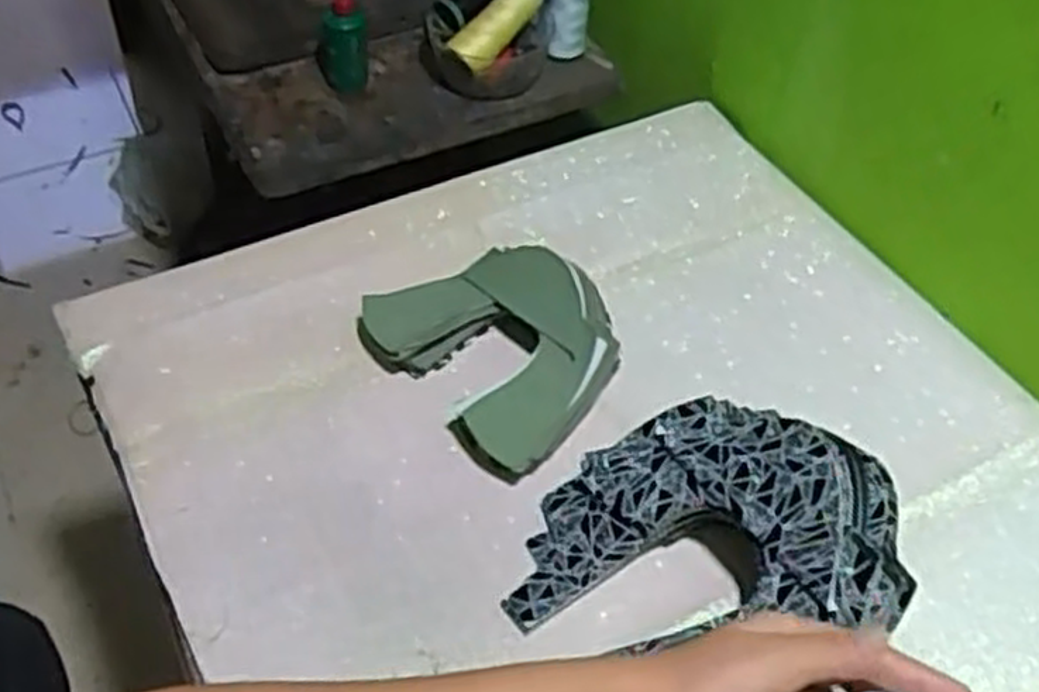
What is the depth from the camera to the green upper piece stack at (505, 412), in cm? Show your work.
Opposite edges: (366, 295), (538, 467)
Physical size across the view ≈ 17.8 cm
Size in pixels = √((538 - 366)² + (467 - 295)²) = 243 px
Focal length ≈ 1020 px
Distance from the camera = focal length × physical size / size in pixels = 1020 × 17.8 / 243 = 74.7 cm
